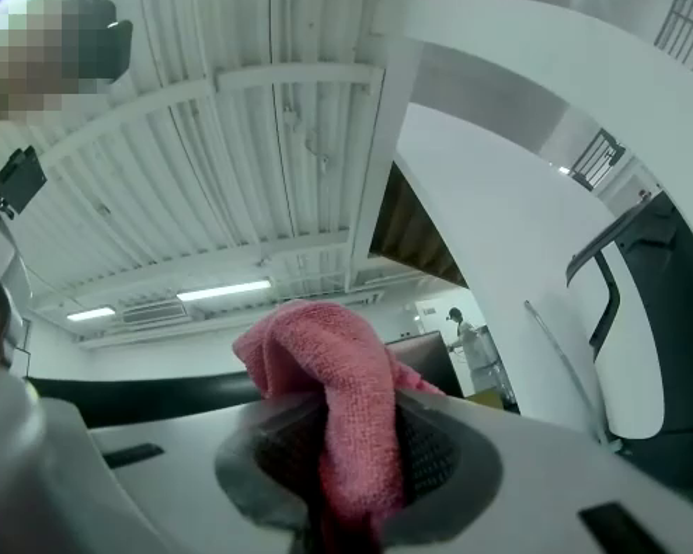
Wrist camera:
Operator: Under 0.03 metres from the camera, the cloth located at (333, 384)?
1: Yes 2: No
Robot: 2
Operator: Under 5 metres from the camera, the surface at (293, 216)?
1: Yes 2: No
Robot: 1
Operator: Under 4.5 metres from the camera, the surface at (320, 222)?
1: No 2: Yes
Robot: 2
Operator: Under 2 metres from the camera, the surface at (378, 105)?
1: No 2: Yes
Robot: 2
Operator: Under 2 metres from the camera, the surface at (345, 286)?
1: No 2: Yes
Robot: 1
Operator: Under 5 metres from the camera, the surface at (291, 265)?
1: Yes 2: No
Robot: 1
